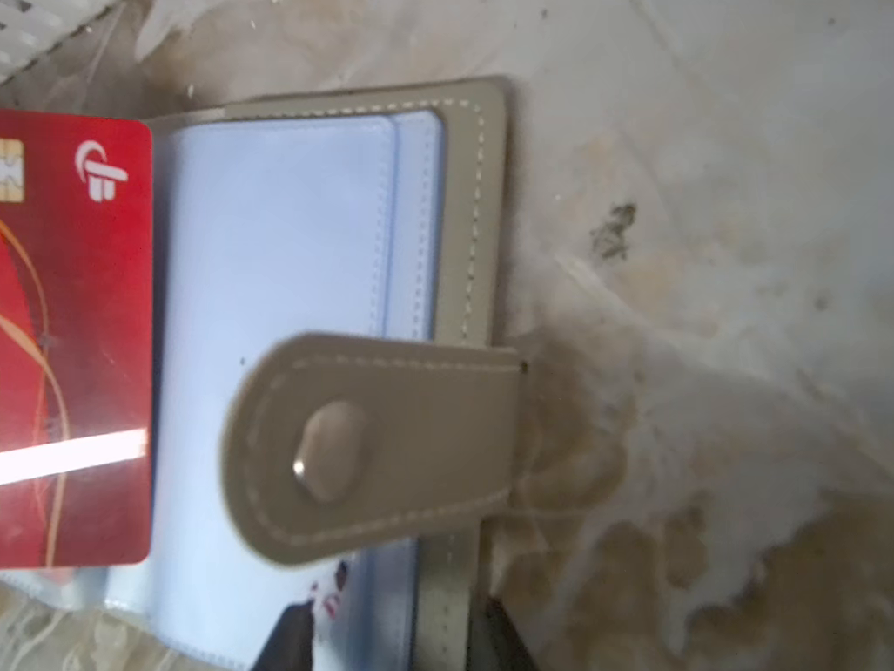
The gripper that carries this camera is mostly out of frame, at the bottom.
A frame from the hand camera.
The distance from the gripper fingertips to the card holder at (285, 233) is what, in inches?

approximately 2.6 inches

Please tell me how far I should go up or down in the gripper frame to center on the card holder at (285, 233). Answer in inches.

up by 2.0 inches

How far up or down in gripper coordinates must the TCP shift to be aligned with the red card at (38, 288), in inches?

up by 1.5 inches

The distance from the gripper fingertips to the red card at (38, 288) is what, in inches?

approximately 3.5 inches

